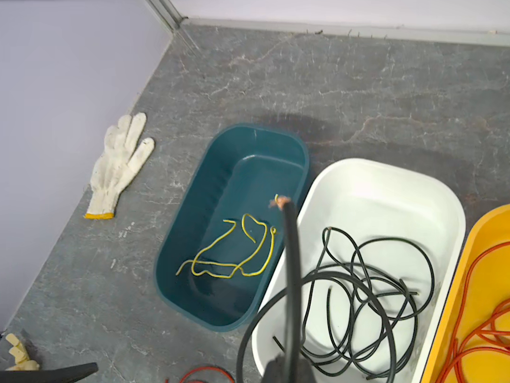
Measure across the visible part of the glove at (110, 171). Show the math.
Physical size ≈ 21.5 cm
Edges: (84, 216), (145, 115)
Apparent size = √((145 − 84)² + (216 − 115)²) = 118 px
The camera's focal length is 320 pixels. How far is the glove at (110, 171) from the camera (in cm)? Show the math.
Depth = focal length × physical size / apparent size = 320 × 21.5 / 118 = 58.3 cm
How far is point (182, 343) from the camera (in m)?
0.437
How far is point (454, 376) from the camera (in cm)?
31.2
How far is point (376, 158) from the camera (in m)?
0.427
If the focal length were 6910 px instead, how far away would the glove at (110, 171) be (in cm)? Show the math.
Depth = focal length × physical size / apparent size = 6910 × 21.5 / 118 = 1259.0 cm
